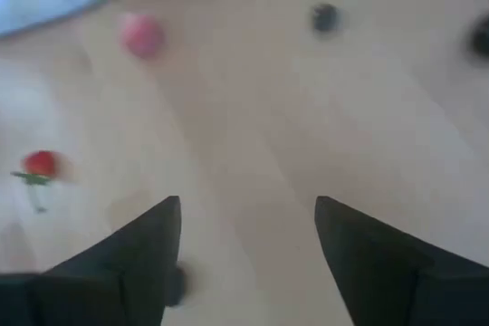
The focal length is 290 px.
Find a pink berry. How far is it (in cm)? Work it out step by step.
Position in the image: (141, 32)
Endpoints: (120, 36), (163, 36)
Span in the image = 163 - 120 = 43 px
True span ≈ 3.4 cm
Distance from the camera = focal length × true span / span in the image = 290 × 3.4 / 43 = 22.9 cm
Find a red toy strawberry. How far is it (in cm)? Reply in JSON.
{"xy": [41, 162], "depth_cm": 26.0}
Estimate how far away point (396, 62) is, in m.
0.172
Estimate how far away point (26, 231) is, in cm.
27.8
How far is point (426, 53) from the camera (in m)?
0.167
